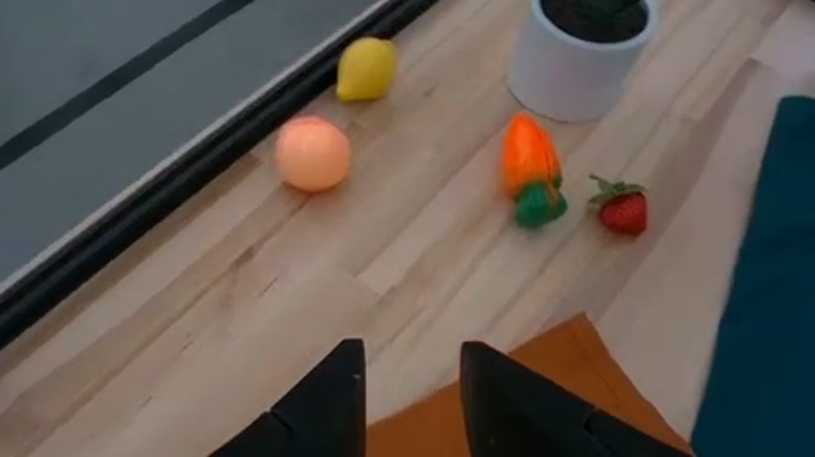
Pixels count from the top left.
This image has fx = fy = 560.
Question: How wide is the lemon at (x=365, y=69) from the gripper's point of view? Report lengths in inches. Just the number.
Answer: 1.8

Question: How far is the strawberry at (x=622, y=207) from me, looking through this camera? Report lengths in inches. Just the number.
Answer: 15.3

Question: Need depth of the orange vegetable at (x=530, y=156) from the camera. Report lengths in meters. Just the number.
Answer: 0.394

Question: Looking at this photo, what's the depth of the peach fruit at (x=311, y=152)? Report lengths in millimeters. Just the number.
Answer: 383

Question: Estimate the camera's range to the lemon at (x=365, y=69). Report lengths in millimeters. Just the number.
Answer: 432

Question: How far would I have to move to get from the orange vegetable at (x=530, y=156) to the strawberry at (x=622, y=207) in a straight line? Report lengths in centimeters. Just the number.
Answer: 7.3

